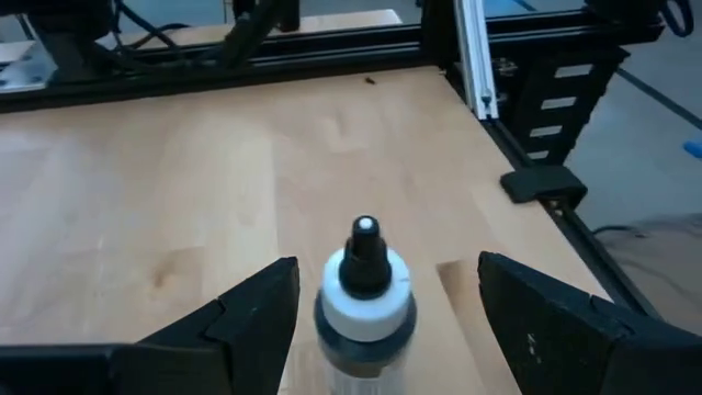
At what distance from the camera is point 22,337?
0.596ft

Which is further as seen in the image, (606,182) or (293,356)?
(606,182)

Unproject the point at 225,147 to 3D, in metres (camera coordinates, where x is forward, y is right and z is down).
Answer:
(0.279, -0.101, -0.042)

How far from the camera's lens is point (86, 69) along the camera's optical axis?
335mm

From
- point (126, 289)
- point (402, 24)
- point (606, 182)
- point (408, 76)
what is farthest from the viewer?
point (606, 182)

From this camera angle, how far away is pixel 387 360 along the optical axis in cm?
10.4

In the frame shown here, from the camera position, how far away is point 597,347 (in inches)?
2.38

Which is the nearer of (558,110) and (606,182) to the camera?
(558,110)

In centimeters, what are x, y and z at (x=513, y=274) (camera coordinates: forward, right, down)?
(8.7, 3.9, 1.8)

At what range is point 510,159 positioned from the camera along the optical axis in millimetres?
261

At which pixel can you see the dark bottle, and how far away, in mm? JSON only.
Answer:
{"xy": [366, 313], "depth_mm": 94}

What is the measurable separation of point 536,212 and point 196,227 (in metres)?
0.217

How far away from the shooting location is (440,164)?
259 mm

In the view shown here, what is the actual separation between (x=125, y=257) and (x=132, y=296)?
30 millimetres

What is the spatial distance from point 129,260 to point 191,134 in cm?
12.1

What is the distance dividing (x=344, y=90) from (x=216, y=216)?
0.169 meters

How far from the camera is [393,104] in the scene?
0.311m

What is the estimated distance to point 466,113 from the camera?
0.299 metres
